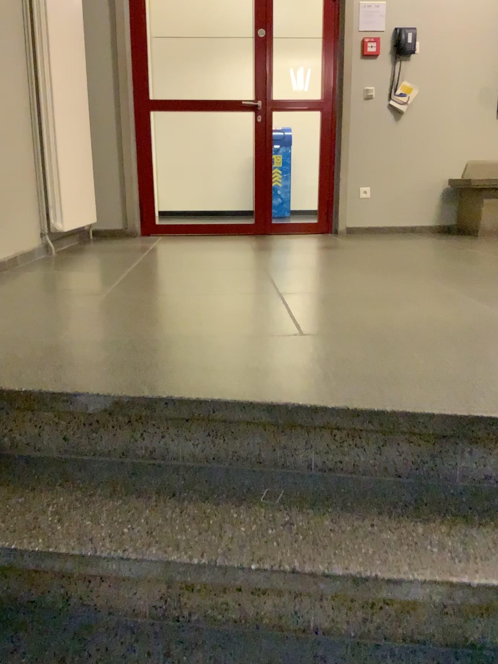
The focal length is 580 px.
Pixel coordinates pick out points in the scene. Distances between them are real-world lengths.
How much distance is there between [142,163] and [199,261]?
6.36ft

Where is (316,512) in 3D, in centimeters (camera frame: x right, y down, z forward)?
(13, 35, 115)

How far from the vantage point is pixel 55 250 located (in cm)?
372

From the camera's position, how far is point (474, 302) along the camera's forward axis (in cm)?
221

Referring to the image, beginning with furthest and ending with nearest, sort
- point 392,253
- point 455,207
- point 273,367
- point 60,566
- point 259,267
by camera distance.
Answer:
1. point 455,207
2. point 392,253
3. point 259,267
4. point 273,367
5. point 60,566

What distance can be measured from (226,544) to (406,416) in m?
0.46

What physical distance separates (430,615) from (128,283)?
1.95 m

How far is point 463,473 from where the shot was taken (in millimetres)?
1246

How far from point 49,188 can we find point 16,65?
74 centimetres

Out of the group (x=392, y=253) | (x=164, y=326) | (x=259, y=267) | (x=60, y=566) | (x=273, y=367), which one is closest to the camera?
(x=60, y=566)

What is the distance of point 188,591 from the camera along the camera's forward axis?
3.56 feet

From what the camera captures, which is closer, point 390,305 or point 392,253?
point 390,305

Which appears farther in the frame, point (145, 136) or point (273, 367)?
point (145, 136)

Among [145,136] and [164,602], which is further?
[145,136]

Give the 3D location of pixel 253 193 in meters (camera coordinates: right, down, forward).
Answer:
(0.04, -1.19, 4.96)

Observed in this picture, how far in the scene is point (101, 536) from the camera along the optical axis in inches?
42.2

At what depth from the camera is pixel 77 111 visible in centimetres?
414

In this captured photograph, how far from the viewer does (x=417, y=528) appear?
1094mm

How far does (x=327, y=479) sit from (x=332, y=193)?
156 inches

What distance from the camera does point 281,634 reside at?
1.05 metres

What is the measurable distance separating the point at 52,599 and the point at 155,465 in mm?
330

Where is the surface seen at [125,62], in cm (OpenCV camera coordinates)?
(-99, -218, 465)

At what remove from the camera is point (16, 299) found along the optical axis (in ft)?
7.63
